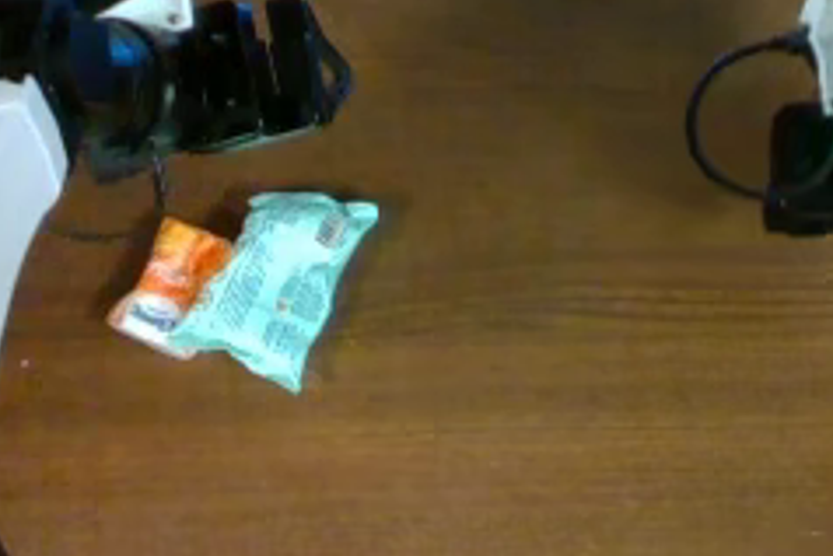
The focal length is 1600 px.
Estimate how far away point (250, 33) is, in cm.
75.9
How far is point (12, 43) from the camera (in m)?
0.582
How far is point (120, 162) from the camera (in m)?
0.780
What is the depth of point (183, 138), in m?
0.763
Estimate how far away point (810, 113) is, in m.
0.854
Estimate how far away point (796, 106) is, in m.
0.853
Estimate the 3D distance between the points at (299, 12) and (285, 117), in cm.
5.1
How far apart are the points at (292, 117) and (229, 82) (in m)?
0.034
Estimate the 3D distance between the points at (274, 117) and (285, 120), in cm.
0.8
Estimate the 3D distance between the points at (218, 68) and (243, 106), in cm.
2.3
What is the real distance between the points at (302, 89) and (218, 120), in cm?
4.2
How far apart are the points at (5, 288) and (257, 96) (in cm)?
21.8
